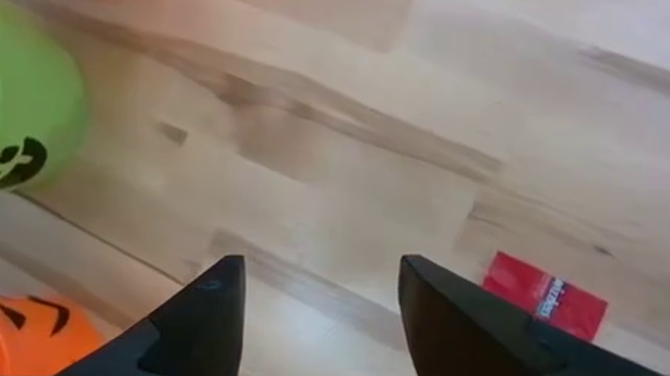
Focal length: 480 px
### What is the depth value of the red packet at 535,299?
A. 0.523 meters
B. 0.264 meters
B.

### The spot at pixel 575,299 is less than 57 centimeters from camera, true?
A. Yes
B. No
A.

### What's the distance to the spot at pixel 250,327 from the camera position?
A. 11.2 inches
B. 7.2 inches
A.

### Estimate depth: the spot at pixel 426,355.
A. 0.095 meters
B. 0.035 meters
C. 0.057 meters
A.

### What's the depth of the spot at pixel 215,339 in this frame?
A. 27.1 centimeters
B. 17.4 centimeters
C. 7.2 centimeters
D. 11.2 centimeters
C.

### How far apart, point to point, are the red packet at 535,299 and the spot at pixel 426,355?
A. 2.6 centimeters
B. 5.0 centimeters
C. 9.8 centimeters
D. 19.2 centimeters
D.

